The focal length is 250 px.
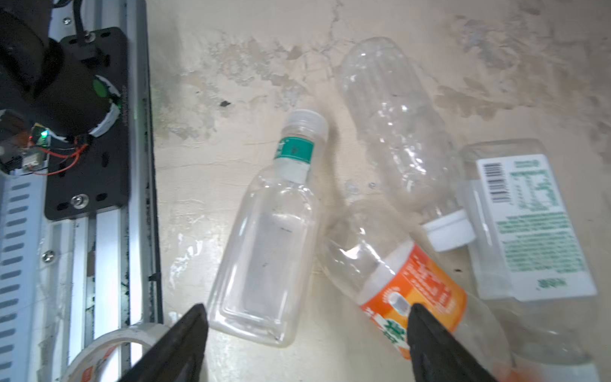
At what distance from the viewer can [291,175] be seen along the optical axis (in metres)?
0.184

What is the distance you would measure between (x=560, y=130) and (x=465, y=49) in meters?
0.115

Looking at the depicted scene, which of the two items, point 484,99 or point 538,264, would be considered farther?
point 484,99

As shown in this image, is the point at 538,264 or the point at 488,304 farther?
the point at 488,304

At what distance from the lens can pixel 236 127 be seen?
9.94 inches

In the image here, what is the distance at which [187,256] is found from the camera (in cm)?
22.2

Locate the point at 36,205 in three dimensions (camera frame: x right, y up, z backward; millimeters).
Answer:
(-249, -12, -238)

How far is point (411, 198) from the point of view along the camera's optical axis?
7.13 inches

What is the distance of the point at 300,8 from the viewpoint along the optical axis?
28.8cm

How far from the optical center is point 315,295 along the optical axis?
0.685ft

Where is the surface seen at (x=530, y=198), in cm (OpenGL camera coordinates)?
(16.1, -0.5, -18.0)

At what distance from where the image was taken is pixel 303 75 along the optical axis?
0.867 feet

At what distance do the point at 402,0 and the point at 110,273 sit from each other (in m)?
0.394

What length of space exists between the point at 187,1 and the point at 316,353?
1.233 feet

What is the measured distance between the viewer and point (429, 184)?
17.4cm

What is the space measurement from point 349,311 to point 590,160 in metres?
0.252

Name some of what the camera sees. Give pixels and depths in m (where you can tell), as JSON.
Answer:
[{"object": "white-label bottle", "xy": [530, 229], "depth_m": 0.175}, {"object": "orange-label bottle", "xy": [416, 287], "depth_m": 0.151}, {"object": "round clear bottle", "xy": [392, 115]}, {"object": "square clear bottle", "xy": [264, 248]}]

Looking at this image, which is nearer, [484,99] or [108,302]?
[108,302]
